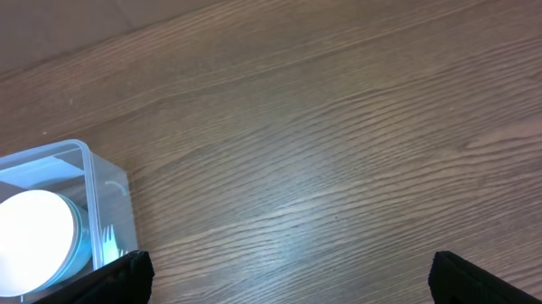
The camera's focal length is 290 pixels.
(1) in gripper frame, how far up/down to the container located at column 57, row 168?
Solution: Down 9.2 centimetres.
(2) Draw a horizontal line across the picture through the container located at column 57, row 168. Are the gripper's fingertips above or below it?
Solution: Below.
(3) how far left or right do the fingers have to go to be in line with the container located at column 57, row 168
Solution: Left 29.6 centimetres.
